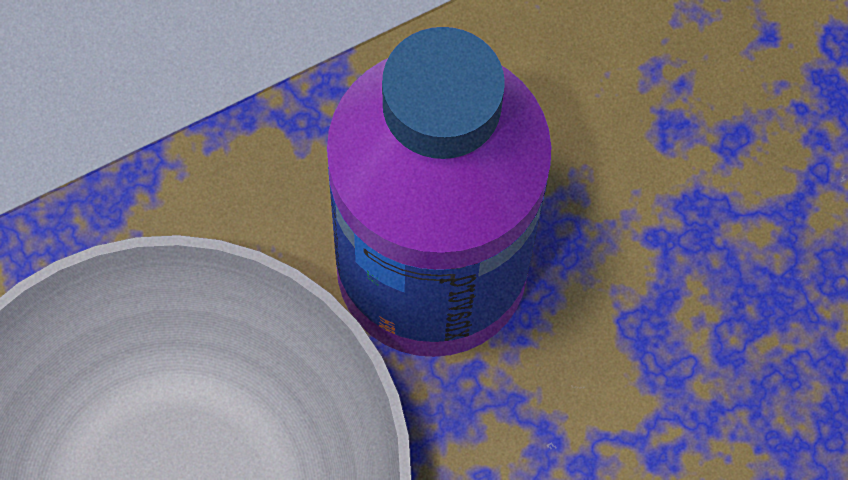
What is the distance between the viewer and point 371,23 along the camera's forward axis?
1523mm

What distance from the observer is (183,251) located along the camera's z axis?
52.3cm

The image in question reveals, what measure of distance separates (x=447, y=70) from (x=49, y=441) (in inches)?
7.06

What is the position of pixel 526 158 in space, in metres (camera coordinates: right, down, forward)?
(0.027, -0.021, 0.466)

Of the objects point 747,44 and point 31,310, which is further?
point 747,44

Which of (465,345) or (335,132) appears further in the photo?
(465,345)

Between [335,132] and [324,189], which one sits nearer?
[335,132]

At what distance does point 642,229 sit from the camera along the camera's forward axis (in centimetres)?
56.7

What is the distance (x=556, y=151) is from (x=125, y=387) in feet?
0.508

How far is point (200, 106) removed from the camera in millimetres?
1492

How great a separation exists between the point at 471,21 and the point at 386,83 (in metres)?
0.158

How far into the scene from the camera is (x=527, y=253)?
510 mm

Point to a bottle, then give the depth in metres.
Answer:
(436, 193), 0.456 metres

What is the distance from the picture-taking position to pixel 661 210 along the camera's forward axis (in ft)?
1.869

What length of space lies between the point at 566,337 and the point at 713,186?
0.070 metres

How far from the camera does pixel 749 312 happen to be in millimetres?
558

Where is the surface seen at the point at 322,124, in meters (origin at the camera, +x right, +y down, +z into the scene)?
(-0.033, -0.037, 0.579)

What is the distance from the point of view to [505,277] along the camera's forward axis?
505 mm
